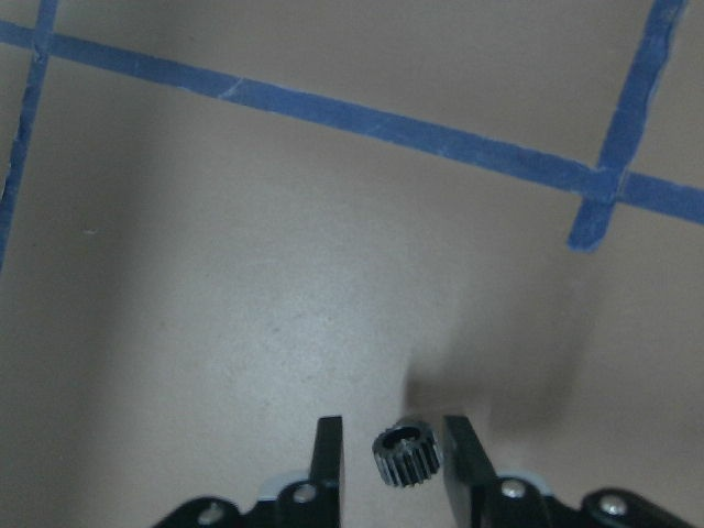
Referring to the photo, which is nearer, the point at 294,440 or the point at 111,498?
the point at 294,440

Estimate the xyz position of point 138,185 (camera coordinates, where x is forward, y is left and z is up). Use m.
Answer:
(0.216, 0.091, 0.033)

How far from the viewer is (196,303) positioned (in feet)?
0.68

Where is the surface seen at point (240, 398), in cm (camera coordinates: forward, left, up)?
(20.3, 4.5, -5.4)

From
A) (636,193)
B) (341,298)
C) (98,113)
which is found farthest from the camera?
(98,113)

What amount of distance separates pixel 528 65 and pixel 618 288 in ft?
0.25

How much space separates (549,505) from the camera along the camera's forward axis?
0.367ft

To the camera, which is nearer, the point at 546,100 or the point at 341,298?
the point at 546,100

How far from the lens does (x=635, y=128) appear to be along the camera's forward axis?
0.16 meters

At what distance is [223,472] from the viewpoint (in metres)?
0.21

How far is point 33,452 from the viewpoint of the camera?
24.0 cm

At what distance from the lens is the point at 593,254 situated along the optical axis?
161 millimetres

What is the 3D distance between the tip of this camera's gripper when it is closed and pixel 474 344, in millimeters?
44

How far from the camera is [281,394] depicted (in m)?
0.20

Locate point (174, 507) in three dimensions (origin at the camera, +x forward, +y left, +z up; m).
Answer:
(0.215, 0.076, -0.103)

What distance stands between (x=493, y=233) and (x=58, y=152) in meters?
0.19

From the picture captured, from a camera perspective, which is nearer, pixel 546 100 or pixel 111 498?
pixel 546 100

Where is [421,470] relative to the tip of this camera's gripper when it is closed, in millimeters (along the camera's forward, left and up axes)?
(6, -10, -9)

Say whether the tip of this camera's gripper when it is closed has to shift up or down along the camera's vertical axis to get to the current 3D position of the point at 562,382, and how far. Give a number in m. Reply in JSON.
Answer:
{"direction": "up", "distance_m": 0.019}

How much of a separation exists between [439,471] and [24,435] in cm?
19.6

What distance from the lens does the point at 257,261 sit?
0.20m

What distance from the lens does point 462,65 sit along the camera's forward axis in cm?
17.2

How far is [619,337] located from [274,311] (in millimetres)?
120

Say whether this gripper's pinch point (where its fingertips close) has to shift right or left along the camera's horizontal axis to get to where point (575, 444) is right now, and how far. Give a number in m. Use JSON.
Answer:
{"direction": "right", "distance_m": 0.060}

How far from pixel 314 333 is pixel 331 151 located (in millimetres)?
68

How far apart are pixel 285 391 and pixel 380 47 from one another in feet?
0.43

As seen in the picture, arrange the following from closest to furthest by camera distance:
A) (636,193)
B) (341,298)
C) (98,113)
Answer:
(636,193) → (341,298) → (98,113)
